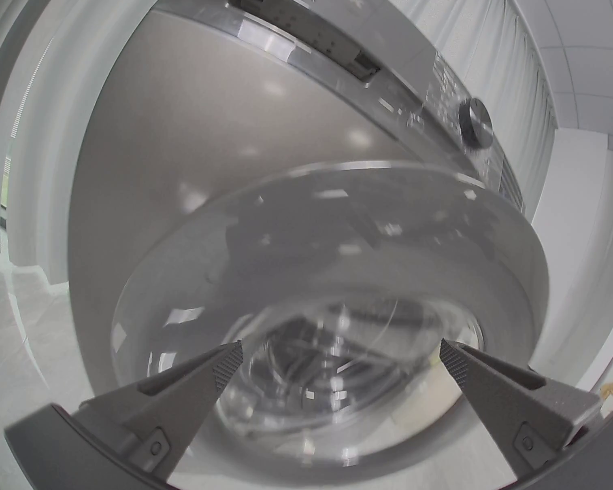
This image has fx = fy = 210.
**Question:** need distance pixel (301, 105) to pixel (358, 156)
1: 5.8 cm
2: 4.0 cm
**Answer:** 1

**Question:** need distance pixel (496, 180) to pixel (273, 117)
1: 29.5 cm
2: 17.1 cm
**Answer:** 1

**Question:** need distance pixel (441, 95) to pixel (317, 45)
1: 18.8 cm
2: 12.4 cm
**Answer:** 2

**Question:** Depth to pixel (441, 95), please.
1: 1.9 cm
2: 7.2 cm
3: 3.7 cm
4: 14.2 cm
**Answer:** 4

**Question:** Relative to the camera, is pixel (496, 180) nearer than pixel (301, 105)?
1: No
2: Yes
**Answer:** 1

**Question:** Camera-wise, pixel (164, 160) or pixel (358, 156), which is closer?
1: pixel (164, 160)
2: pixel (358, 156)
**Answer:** 1

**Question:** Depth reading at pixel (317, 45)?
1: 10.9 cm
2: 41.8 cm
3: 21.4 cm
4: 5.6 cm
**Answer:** 1

